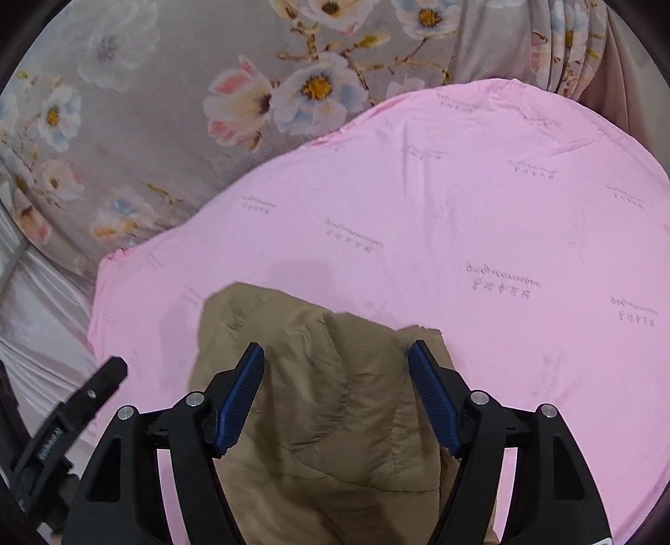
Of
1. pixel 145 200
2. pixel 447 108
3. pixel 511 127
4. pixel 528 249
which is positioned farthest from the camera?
pixel 145 200

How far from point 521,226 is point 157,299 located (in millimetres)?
724

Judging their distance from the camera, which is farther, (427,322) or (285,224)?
(285,224)

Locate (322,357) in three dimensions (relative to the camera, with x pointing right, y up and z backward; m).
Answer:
(-0.007, -0.036, -0.122)

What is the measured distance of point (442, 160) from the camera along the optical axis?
0.397m

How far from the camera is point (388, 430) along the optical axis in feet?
0.384

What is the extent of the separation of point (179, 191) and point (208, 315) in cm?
57.2

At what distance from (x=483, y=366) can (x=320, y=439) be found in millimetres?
189

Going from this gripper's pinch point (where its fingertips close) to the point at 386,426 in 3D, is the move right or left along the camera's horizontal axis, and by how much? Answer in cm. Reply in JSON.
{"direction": "right", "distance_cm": 2.4}

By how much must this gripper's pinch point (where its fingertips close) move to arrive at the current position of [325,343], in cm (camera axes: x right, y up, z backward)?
(-0.6, 0.7, 0.7)

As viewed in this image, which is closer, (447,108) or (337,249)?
(337,249)

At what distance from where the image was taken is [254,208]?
0.512 meters

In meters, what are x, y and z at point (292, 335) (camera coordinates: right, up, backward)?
(-0.022, -0.027, -0.127)

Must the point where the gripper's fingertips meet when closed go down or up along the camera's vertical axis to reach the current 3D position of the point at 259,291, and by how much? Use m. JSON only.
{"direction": "up", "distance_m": 0.031}

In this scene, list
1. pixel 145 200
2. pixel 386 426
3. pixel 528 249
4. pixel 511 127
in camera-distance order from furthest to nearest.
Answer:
pixel 145 200, pixel 511 127, pixel 528 249, pixel 386 426

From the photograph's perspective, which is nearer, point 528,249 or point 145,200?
point 528,249

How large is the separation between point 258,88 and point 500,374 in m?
0.630

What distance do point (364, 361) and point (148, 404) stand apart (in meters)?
0.495

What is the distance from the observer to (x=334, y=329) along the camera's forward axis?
0.125 m

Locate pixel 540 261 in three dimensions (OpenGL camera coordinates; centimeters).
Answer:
(25.3, 2.6, -24.8)

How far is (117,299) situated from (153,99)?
1.720 feet

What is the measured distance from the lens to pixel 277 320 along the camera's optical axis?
0.138m

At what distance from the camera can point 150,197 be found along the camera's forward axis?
0.540m

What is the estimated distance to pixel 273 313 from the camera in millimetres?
143

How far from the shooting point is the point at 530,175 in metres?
0.315

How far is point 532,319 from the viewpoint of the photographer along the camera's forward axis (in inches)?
8.71

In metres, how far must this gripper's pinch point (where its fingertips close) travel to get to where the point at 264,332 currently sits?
0.043
